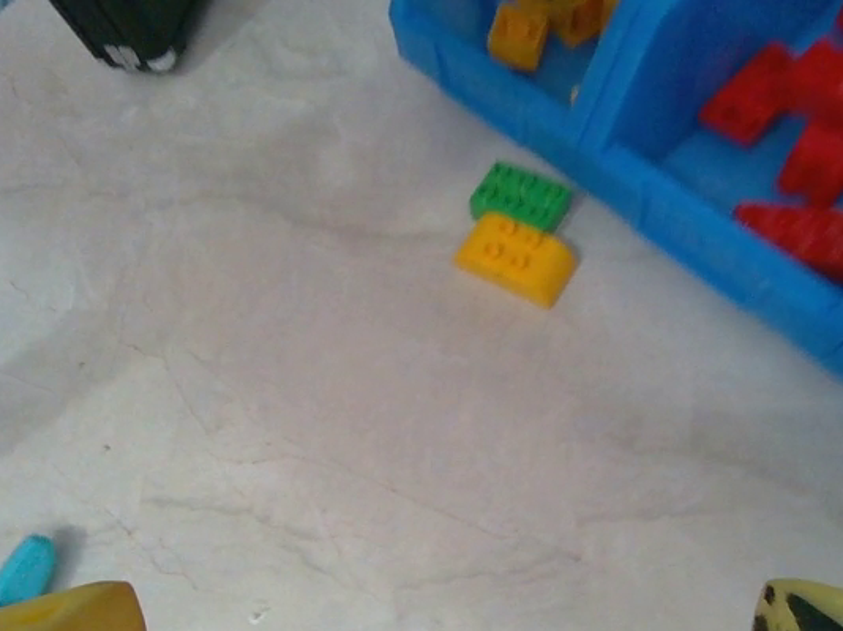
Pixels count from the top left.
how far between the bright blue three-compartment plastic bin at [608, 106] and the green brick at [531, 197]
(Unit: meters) 0.072 meters
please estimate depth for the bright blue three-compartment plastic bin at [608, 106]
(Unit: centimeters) 28.5 centimeters
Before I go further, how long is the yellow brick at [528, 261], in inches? 2.3 inches
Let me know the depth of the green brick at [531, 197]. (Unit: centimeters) 34.7 centimeters
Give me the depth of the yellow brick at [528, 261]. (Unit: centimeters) 33.2 centimeters
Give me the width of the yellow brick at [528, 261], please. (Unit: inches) 1.4 inches
